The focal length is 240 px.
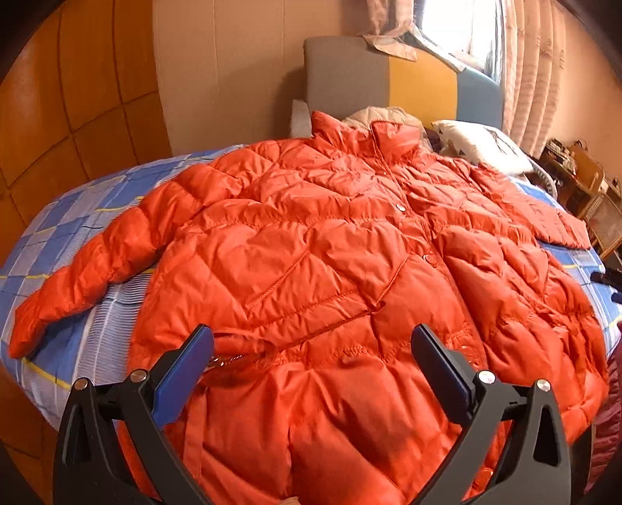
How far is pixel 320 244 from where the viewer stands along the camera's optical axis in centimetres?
21.4

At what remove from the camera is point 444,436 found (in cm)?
10.4

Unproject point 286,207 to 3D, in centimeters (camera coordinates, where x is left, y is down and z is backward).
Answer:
(2.4, -5.3, -23.9)

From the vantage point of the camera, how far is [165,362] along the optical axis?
0.08 meters

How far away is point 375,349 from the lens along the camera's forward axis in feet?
0.52

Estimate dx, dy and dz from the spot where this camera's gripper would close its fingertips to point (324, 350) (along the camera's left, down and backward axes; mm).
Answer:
(-10, 27, -26)

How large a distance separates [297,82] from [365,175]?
115.5cm

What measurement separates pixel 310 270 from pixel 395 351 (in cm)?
9.3

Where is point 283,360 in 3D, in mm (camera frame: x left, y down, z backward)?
(18, 68, -152)

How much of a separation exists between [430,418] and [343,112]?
3.599ft

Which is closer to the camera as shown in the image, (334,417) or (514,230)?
(334,417)

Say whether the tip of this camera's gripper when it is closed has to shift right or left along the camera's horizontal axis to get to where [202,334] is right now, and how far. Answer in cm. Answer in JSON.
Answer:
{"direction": "left", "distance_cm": 5.0}

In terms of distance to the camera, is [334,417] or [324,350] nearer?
[334,417]

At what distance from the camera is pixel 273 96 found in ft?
3.71

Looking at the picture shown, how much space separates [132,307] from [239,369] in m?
0.15

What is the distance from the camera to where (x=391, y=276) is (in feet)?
0.64

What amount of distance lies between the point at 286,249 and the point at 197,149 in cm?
155.4

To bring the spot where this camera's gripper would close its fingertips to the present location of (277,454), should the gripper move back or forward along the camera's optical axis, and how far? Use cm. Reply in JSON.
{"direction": "back", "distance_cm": 3.6}

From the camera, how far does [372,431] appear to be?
0.346ft

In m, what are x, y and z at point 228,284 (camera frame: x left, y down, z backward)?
(0.063, 0.019, -0.178)

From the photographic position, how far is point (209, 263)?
7.37 inches

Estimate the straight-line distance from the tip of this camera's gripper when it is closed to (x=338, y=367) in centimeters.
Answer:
4.4

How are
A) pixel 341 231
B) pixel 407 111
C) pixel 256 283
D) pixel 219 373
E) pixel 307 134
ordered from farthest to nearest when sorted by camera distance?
pixel 407 111 > pixel 307 134 > pixel 341 231 > pixel 256 283 > pixel 219 373

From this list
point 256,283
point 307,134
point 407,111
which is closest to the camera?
point 256,283

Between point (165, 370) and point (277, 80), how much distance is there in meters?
1.45

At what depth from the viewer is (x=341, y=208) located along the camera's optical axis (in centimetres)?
24.5

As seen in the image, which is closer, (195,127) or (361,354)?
(361,354)
